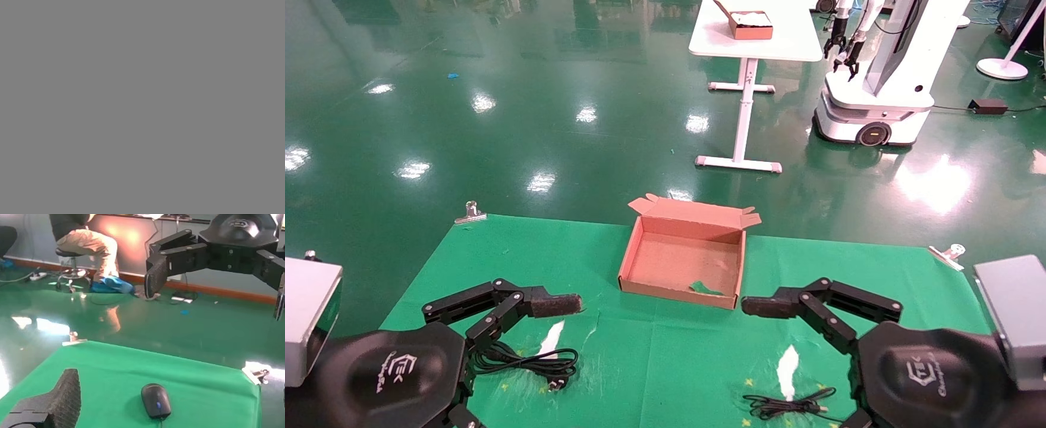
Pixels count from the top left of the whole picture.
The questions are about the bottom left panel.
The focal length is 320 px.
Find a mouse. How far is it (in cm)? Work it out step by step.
Position in the image: (155, 400)
Edges: (144, 405), (168, 398)
Size in the image = √((168 - 144)² + (405 - 398)²) = 25 px
Actual size ≈ 5.8 cm
Distance = focal length × actual size / size in the image = 320 × 5.8 / 25 = 74.2 cm
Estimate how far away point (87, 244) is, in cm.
314.5
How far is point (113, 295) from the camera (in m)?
3.38
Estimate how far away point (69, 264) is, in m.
3.84
